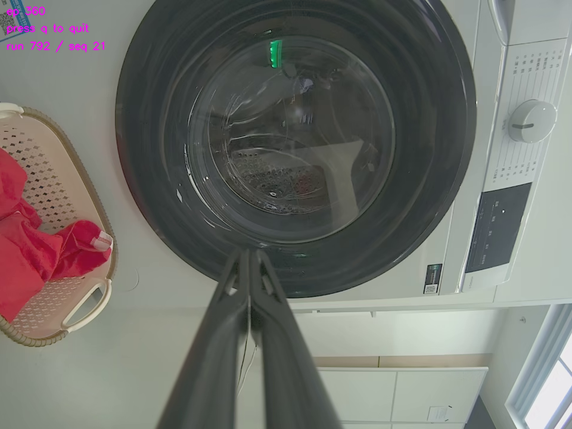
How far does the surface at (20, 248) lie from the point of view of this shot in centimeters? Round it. It's 30 cm away.
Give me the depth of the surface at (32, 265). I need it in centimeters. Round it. Close to 31 cm.
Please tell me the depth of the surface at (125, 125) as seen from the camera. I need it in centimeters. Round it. 36 cm from the camera.
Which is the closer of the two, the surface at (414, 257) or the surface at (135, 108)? The surface at (135, 108) is nearer the lens.
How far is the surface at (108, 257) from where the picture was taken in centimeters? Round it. Around 41 cm.
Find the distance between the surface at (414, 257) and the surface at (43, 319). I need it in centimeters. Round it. Just about 51 cm.
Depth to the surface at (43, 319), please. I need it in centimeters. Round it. Depth: 34 cm.
